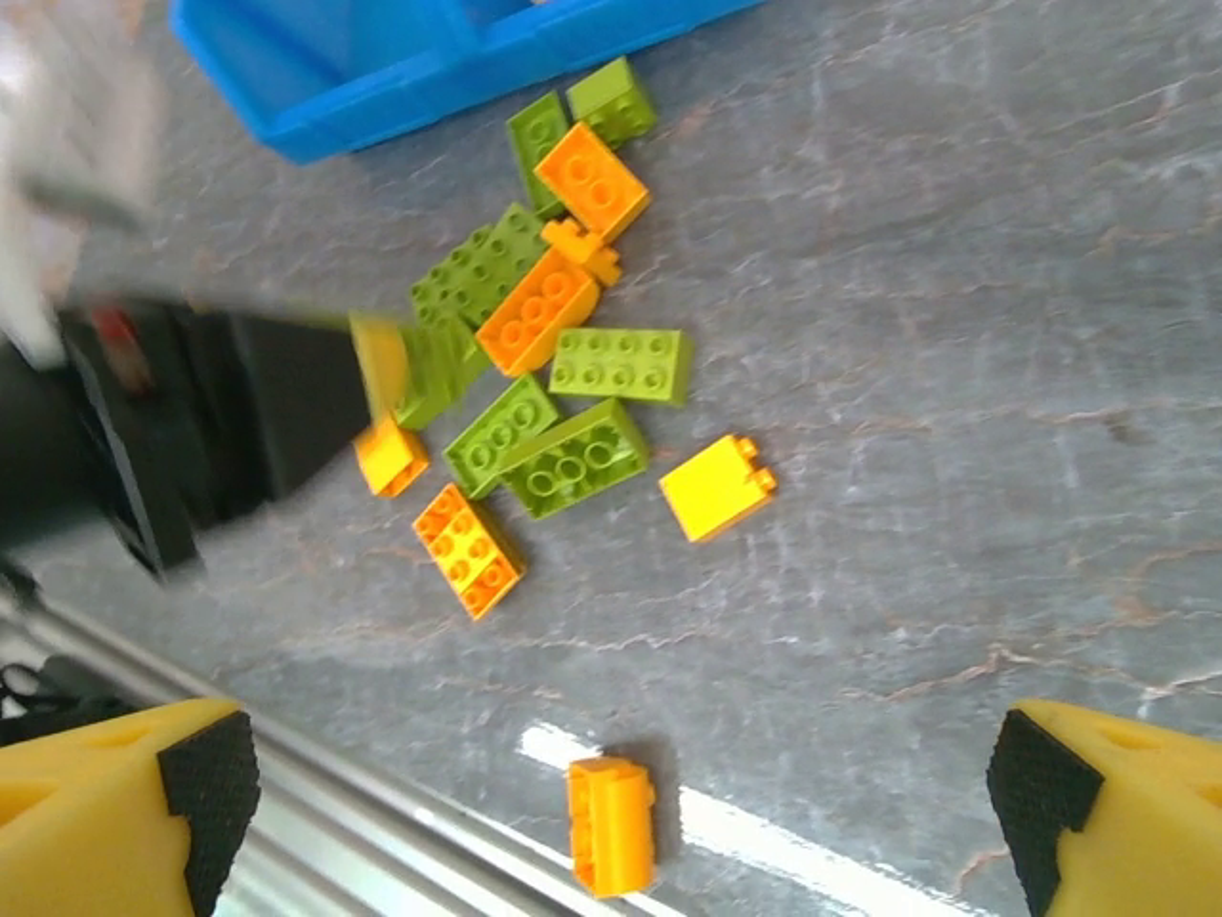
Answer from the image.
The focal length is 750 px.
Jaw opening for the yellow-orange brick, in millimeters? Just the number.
44

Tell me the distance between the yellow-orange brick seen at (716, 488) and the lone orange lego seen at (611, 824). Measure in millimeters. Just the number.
144

